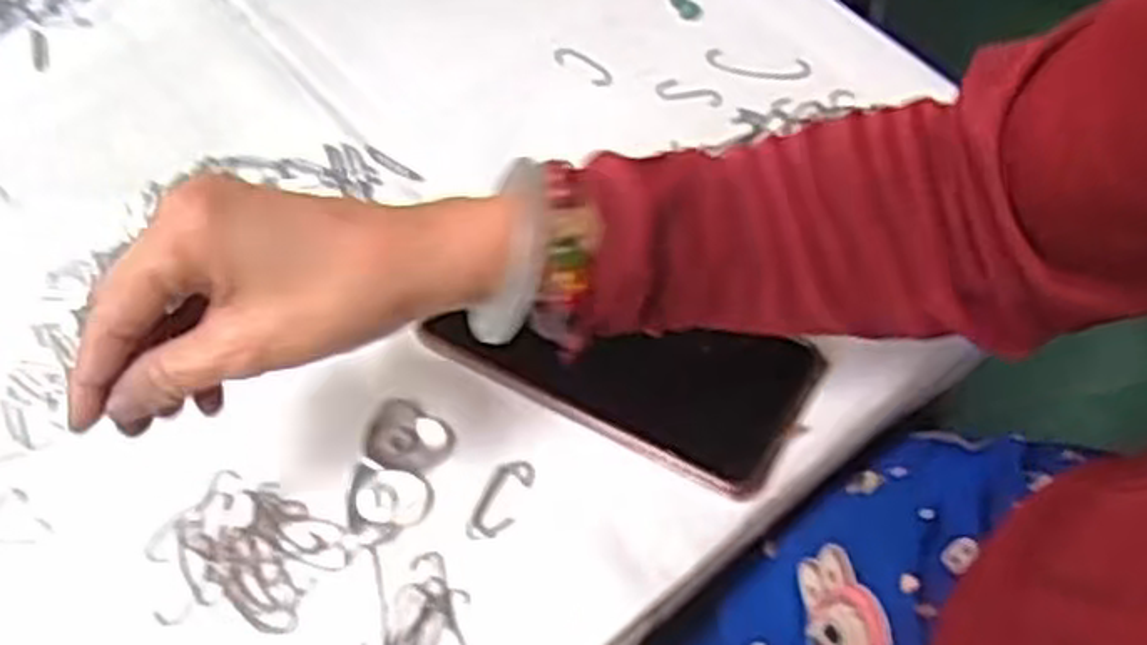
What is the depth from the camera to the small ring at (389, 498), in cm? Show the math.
Opposite edges: (345, 498), (434, 498)
Actual size across the view ≈ 3.7 cm
Size in the image = 434 - 345 = 89 px
Focal length ≈ 1140 px
Depth = focal length · actual size / size in the image = 1140 · 3.7 / 89 = 47.4 cm
